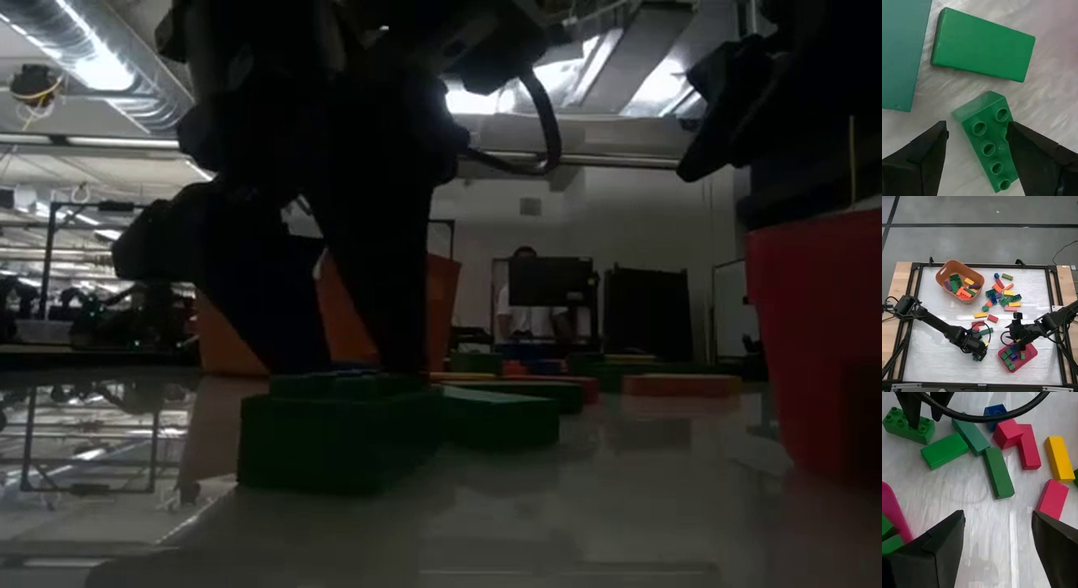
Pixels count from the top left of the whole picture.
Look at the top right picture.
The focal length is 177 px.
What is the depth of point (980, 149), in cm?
11.2
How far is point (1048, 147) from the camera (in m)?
0.07
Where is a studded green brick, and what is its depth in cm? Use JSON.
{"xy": [990, 142], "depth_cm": 11.1}
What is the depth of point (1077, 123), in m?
0.17
